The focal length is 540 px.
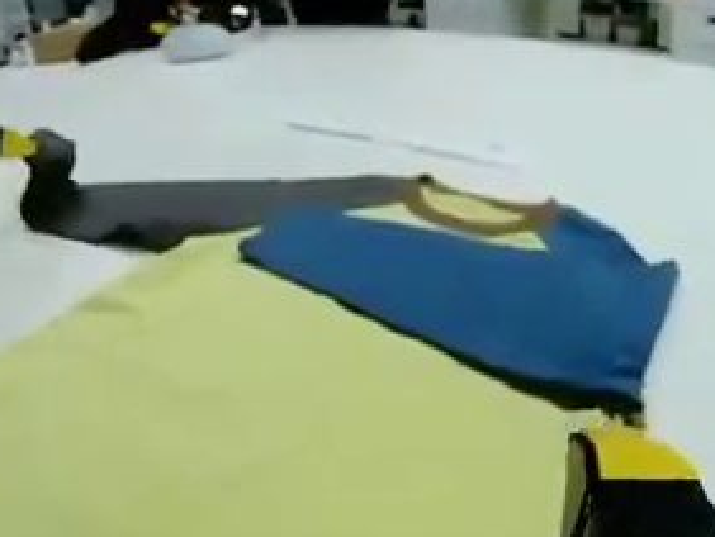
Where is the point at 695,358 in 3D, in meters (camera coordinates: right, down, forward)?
(0.201, 0.061, 0.270)

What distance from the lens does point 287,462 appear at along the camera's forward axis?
246 mm

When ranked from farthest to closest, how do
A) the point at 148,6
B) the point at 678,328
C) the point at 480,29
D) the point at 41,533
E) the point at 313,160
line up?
the point at 480,29 → the point at 148,6 → the point at 313,160 → the point at 678,328 → the point at 41,533

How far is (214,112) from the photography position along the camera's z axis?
704mm

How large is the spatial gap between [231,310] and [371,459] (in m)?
0.145

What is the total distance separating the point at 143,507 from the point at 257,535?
0.056 m

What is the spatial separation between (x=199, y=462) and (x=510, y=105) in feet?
1.869

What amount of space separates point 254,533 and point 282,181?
357 mm

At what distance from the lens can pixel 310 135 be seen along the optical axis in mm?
603

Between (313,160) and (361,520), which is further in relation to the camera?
(313,160)

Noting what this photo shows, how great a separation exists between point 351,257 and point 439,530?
0.711 feet

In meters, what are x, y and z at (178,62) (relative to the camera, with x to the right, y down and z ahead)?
(-0.361, -0.422, 1.000)

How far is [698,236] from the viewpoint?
1.206 ft

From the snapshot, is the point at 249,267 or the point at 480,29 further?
the point at 480,29

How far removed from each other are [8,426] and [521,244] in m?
0.359

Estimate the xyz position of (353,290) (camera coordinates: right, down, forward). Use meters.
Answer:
(-0.002, 0.014, 0.354)

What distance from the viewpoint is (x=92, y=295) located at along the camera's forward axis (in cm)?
35.5

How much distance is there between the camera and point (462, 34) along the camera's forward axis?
1.016 meters

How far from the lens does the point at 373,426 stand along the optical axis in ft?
0.859

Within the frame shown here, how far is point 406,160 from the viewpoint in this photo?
530 mm

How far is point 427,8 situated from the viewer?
7.493 ft

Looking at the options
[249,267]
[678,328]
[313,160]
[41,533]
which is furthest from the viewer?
[313,160]
